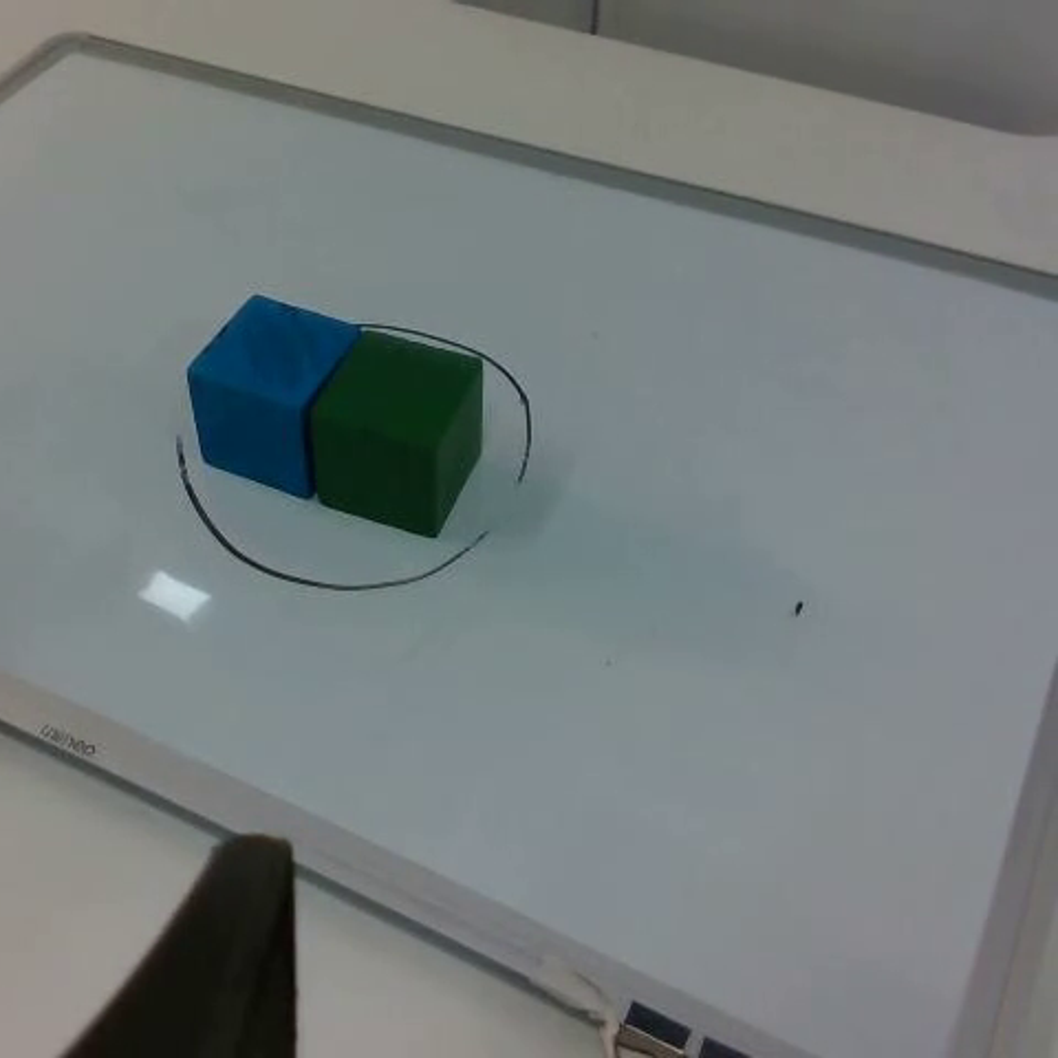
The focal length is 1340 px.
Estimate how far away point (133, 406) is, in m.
0.56
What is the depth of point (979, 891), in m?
0.40
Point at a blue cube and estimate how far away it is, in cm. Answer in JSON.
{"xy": [256, 380], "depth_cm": 48.6}
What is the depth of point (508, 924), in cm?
39.9
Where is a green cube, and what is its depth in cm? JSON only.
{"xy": [393, 419], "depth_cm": 46.9}
